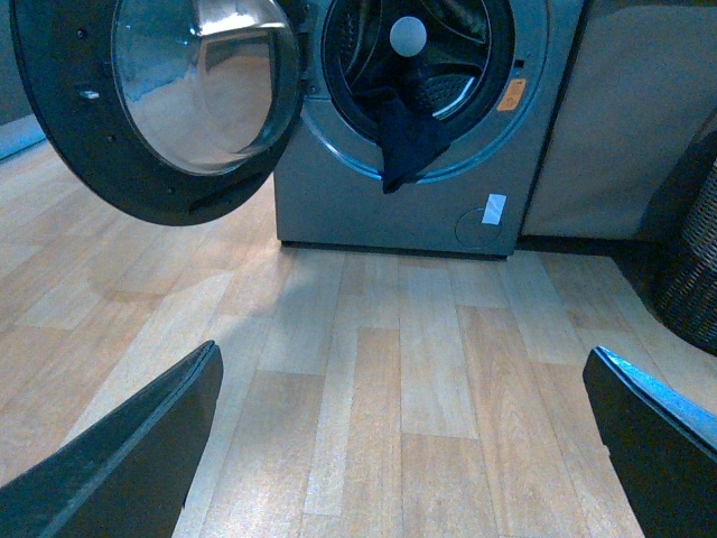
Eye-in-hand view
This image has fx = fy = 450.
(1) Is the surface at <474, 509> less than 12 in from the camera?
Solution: nope
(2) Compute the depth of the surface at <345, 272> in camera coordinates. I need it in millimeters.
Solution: 1111 mm
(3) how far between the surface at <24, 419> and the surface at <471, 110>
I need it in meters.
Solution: 1.012 m
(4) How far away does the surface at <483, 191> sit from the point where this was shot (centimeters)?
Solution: 105.1 cm
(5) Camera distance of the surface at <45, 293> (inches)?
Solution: 39.1 in
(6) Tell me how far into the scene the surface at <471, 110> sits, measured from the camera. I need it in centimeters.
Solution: 96.0 cm
